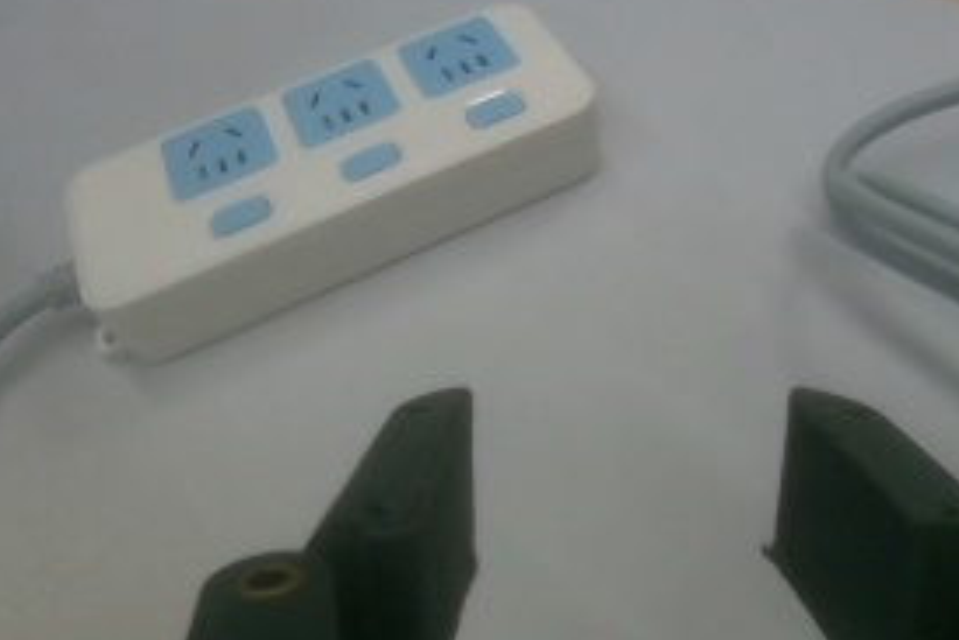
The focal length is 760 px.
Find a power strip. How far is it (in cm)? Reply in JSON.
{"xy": [299, 190], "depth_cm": 23.0}
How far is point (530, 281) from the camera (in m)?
0.239
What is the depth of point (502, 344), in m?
0.227
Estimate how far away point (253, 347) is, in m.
0.237
